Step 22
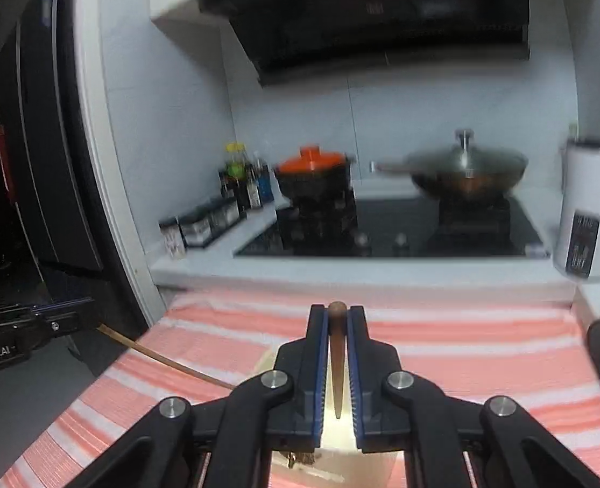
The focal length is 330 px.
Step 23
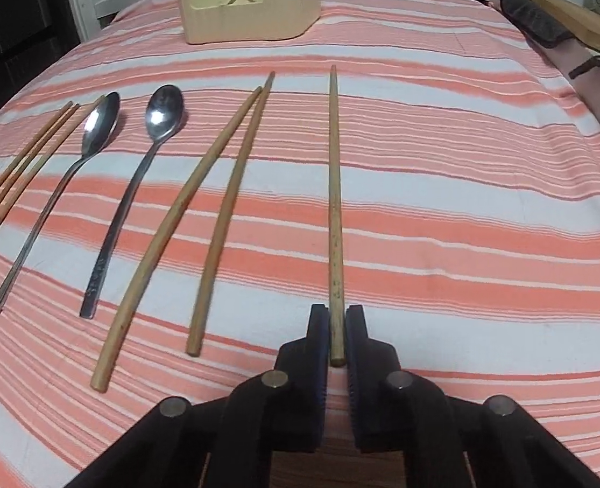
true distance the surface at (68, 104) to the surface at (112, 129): 15.7 centimeters
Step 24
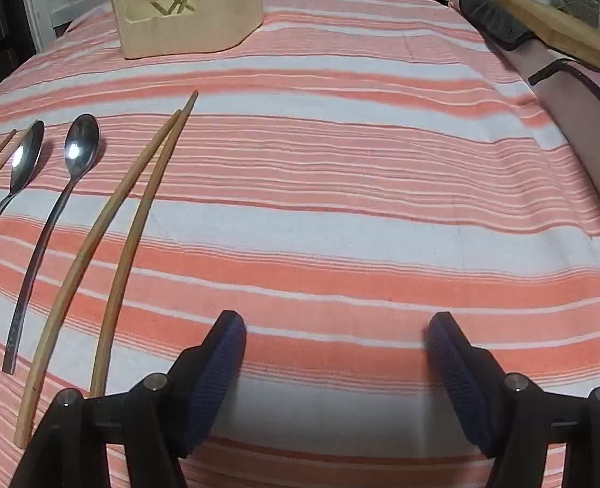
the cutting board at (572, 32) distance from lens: 19.5 centimeters
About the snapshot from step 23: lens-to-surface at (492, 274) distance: 13.3 centimeters
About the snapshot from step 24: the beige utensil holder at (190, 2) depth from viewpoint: 25.3 centimeters
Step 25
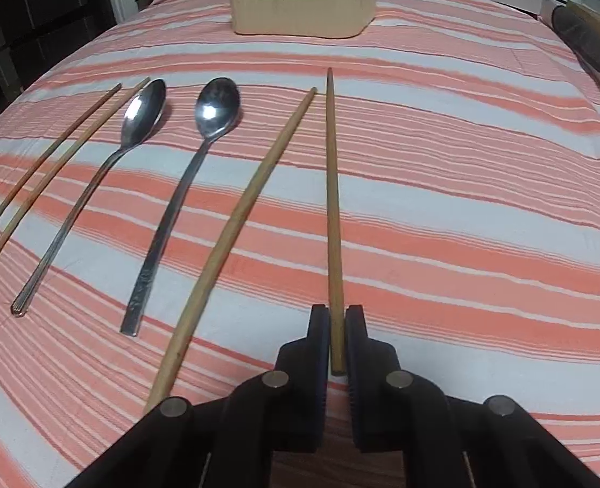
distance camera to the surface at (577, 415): 8.6 centimeters
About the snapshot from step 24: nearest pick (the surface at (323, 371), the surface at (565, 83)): the surface at (323, 371)
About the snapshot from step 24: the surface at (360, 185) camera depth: 17.1 centimeters
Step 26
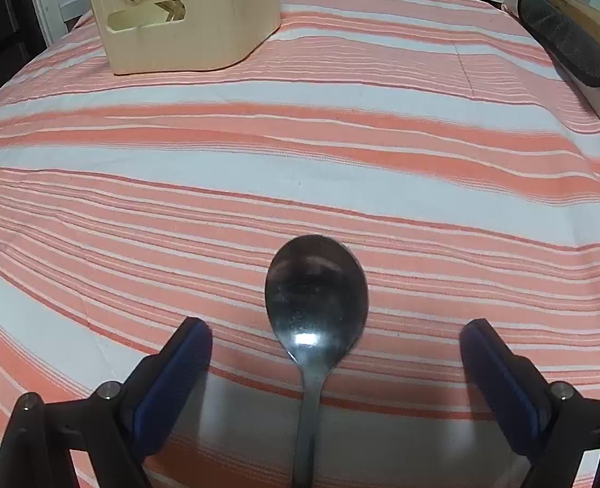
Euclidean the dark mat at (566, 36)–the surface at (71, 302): 43.1 centimeters
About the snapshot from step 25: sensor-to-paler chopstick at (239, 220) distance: 16.2 centimeters
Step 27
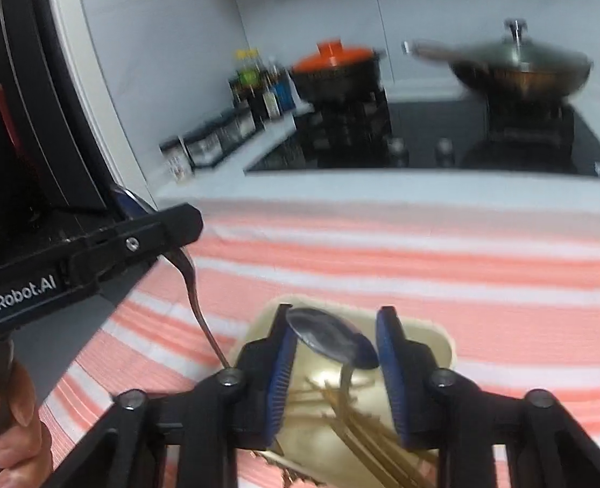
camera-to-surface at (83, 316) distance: 186.0 centimeters
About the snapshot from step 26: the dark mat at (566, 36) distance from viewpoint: 19.1 centimeters
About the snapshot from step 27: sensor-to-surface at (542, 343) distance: 27.7 centimeters
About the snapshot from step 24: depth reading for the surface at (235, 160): 18.7 centimeters
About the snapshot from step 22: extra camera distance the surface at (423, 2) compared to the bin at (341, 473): 39.4 centimeters
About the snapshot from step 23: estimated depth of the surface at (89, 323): 13.6 centimeters
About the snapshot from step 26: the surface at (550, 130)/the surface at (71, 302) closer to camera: the surface at (71, 302)
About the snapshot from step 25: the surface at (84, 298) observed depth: 14.4 centimeters
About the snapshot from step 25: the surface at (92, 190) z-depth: 19.2 centimeters
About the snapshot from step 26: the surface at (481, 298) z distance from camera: 11.4 centimeters
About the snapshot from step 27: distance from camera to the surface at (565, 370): 24.1 centimeters
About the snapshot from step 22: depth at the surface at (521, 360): 40.1 centimeters
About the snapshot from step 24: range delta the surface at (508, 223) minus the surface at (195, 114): -7.1 centimeters
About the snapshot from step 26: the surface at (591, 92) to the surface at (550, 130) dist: 9.2 centimeters
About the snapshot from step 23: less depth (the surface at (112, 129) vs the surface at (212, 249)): the surface at (212, 249)
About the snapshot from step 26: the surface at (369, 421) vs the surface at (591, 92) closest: the surface at (369, 421)
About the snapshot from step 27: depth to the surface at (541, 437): 4.9 centimeters
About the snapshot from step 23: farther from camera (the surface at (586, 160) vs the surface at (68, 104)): the surface at (68, 104)
